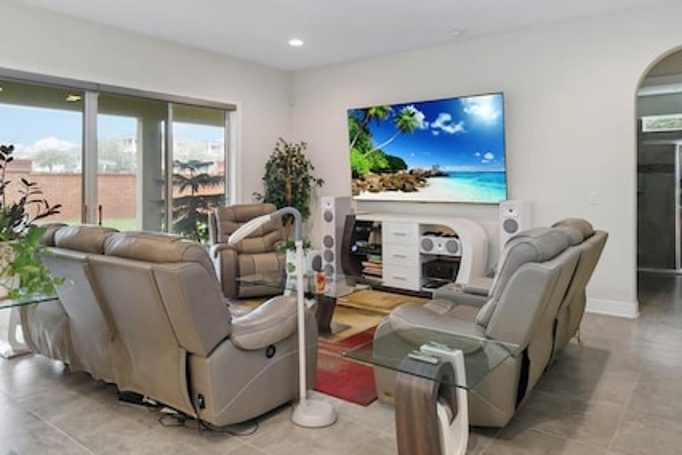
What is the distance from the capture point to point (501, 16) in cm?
457

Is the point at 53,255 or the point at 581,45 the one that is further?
the point at 581,45

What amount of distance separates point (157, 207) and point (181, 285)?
12.3ft

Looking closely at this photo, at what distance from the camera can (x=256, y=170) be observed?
6.54 meters

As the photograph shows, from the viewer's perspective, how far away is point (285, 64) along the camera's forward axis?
257 inches

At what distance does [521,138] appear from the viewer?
501 cm

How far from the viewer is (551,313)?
2.54m

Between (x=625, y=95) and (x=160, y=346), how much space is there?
14.2 feet

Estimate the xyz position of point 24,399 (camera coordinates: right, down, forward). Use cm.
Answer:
(-180, 98, 292)

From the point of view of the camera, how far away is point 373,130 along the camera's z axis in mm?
6038

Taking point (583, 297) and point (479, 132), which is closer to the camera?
point (583, 297)

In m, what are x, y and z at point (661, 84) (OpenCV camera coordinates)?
(3.51, -1.56, 5.21)

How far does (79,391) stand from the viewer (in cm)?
303

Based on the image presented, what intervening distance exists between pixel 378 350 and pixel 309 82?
529 centimetres

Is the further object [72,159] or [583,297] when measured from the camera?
[72,159]

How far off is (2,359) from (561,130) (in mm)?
5053

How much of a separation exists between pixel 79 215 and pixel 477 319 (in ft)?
13.5

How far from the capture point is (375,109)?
600 centimetres

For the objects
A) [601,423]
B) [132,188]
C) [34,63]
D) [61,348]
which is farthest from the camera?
[132,188]

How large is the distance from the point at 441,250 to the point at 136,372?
3355mm

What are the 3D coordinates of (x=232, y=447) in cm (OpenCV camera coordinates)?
(-50, 104, 236)

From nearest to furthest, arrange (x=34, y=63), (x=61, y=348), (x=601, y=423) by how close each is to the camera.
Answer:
1. (x=601, y=423)
2. (x=61, y=348)
3. (x=34, y=63)

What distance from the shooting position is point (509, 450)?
7.40ft
